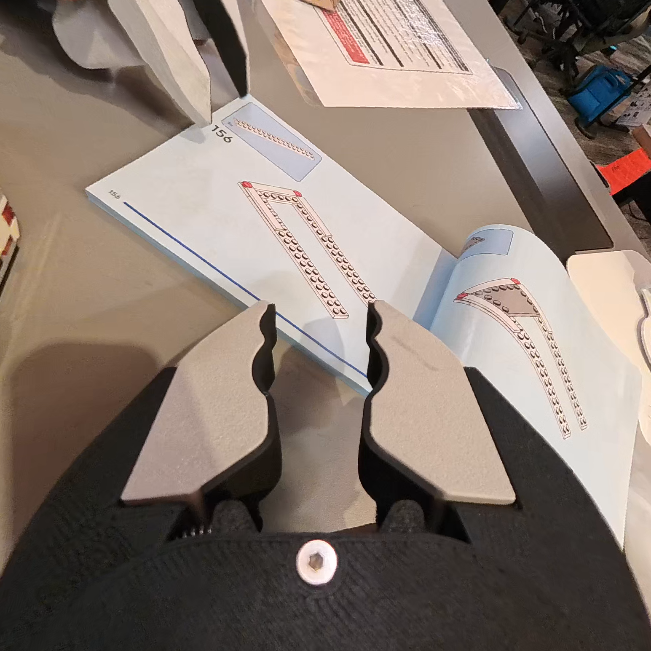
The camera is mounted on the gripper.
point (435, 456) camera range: 0.069 metres.
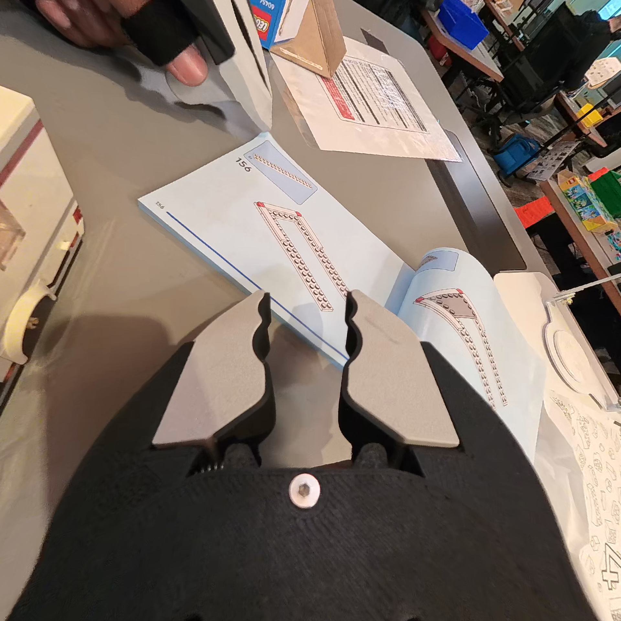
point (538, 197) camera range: 3.334 metres.
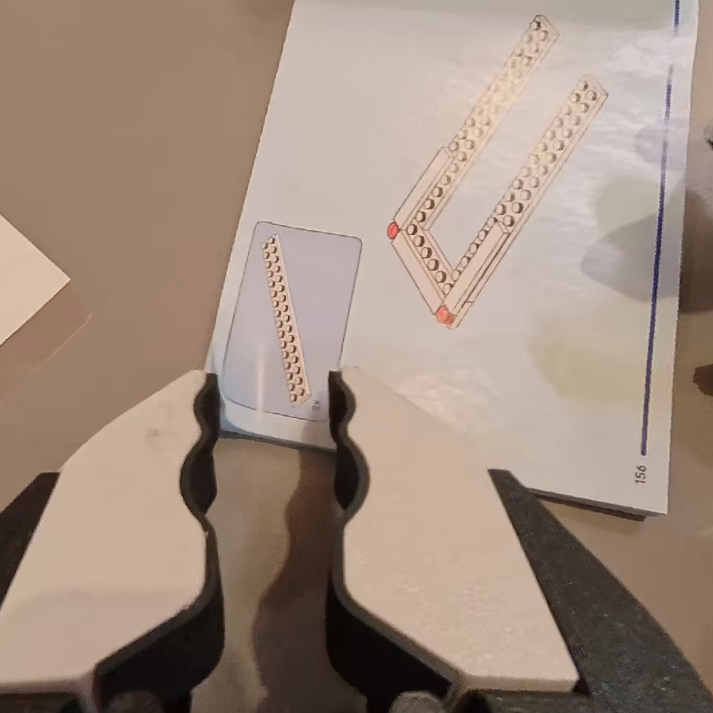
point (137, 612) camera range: 0.063 metres.
